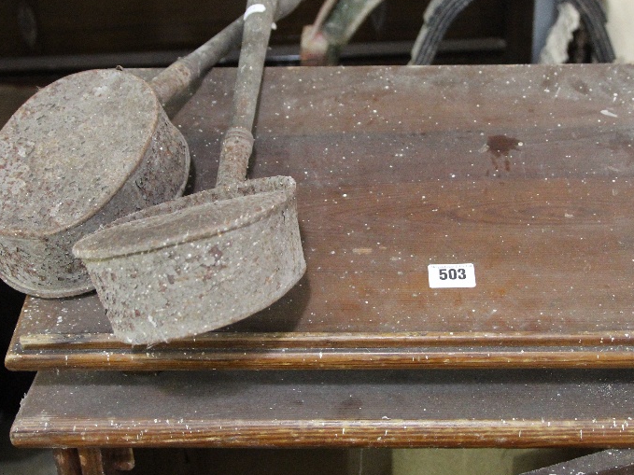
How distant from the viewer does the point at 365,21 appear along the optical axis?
1.92 meters

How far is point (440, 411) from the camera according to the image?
38.5 inches

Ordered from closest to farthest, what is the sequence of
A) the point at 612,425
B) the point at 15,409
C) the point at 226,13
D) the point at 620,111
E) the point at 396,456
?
the point at 612,425 → the point at 620,111 → the point at 396,456 → the point at 226,13 → the point at 15,409

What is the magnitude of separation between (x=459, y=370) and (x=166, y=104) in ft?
1.76

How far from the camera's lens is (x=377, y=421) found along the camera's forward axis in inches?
38.1

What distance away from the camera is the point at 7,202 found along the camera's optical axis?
37.1 inches

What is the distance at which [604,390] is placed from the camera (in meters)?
0.99

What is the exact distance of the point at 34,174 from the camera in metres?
0.96

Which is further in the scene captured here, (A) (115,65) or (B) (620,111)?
(A) (115,65)

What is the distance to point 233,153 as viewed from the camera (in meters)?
1.02

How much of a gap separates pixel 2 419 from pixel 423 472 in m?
1.37

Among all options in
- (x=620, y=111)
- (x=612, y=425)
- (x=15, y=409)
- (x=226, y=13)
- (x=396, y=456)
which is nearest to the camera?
(x=612, y=425)

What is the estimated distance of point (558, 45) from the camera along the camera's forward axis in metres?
2.05

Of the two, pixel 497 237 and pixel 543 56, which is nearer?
pixel 497 237

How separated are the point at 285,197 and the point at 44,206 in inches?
10.8

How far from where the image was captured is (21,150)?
0.99 m

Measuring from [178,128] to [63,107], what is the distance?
17 cm

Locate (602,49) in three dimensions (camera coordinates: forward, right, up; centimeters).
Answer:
(147, 50, 33)

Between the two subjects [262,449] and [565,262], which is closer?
[565,262]

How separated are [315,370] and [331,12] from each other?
2.12 ft

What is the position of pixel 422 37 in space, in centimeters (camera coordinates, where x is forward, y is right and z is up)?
(147, 18, 35)

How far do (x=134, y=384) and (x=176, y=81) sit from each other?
1.28 feet

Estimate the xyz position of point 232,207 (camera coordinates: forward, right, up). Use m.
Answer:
(0.83, -0.08, 0.03)
